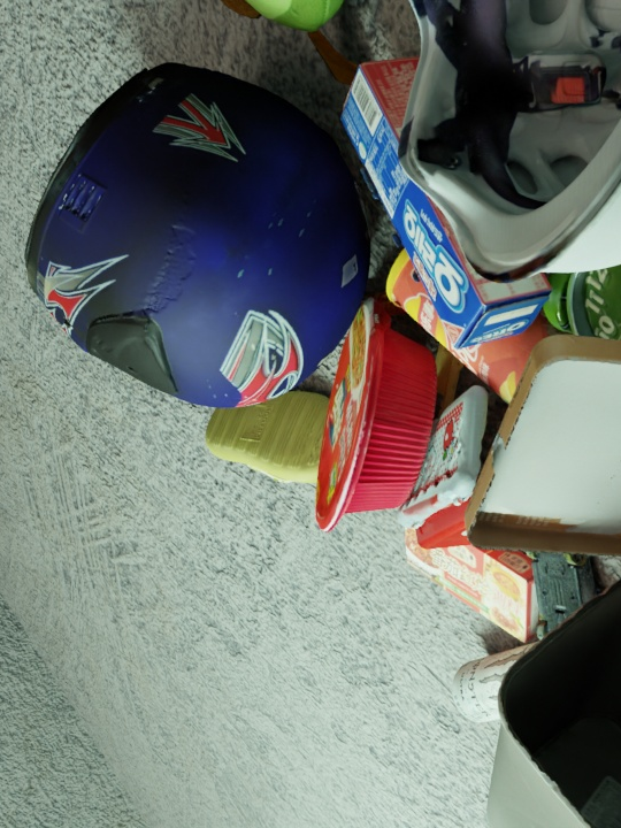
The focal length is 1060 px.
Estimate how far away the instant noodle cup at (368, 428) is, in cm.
86.2
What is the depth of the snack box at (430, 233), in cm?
71.1
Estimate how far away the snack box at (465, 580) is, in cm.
94.6
